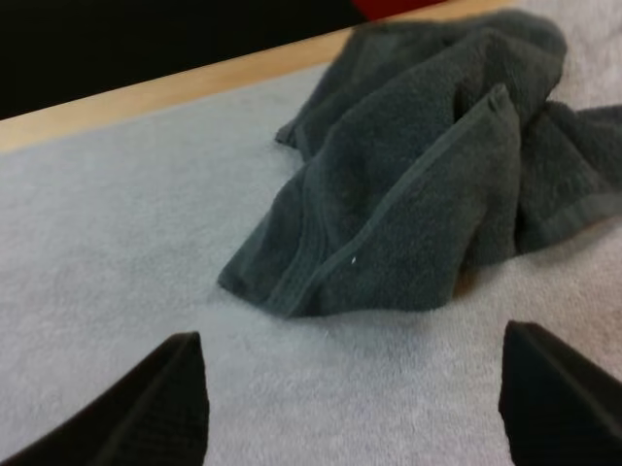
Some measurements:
d(the towel @ (418, 194), the surface at (191, 82)) (centimeters)	29.6
farther item, the towel @ (418, 194) vs the surface at (78, 279)	surface at (78, 279)
depth reading for the surface at (605, 435) (centimeters)	8.0
the surface at (256, 26)–the surface at (468, 90) distance (centimeters)	30.2
distance from the surface at (118, 430) to the surface at (78, 279) (centimeters)	43.0
sensor-to-surface at (224, 359) distance (centimeters)	40.0
the surface at (191, 82) depth (centimeters)	53.6
the surface at (605, 435) ↔ the surface at (224, 359) distance (centimeters)	34.0
